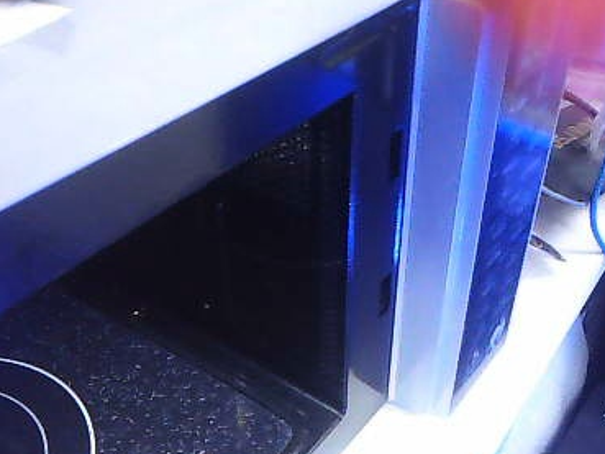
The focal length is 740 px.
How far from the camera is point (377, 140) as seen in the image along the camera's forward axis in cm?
28.9

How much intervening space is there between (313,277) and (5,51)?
16.2cm

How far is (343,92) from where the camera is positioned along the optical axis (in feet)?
0.830

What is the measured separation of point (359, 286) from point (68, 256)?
0.174 meters

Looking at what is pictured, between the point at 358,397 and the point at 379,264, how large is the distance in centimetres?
8.8

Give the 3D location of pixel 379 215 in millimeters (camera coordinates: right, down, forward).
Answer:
(33, -5, 317)

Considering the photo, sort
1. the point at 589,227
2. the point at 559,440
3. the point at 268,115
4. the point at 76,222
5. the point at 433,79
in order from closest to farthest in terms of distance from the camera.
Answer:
the point at 76,222 < the point at 268,115 < the point at 433,79 < the point at 589,227 < the point at 559,440

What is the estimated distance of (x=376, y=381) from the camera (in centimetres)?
39.3

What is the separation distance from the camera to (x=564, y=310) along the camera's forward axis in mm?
513

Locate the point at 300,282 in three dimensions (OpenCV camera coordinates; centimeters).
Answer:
(-0.1, 2.6, 34.0)

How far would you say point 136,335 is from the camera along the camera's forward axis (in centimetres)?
42.3

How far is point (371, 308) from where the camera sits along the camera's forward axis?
35.2cm

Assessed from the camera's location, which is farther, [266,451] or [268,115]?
[266,451]

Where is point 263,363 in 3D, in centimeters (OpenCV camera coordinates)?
(-2.1, 7.2, 39.3)

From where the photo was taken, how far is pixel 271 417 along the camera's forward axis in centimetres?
37.4

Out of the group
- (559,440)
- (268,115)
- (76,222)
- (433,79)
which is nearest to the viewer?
(76,222)

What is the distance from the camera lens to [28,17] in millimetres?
229

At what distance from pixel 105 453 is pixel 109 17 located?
0.711 feet

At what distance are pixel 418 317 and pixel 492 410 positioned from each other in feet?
0.336

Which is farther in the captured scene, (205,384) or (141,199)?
(205,384)

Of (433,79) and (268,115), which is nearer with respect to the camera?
(268,115)

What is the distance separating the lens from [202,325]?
0.411 m

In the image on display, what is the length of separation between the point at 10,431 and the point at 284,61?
0.838 feet
